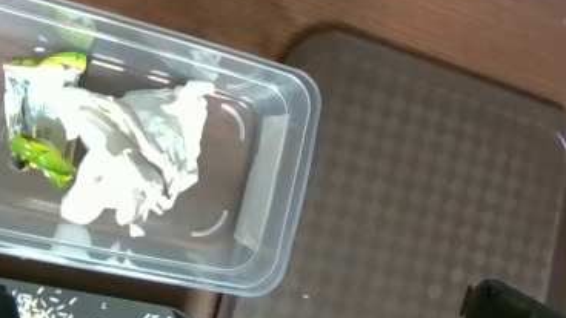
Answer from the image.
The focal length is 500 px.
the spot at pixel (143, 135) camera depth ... 300 mm
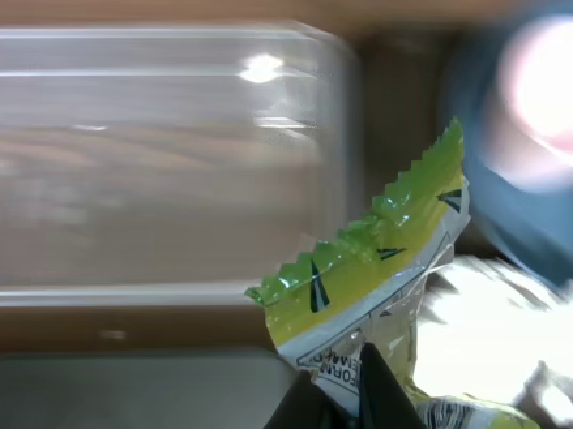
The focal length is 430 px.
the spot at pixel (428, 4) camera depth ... 309 mm
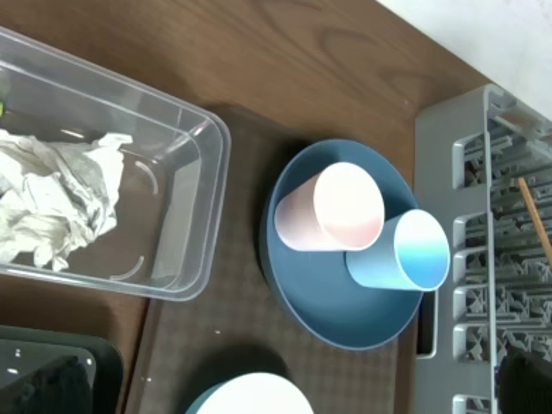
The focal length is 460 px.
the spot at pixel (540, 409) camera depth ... 74 mm
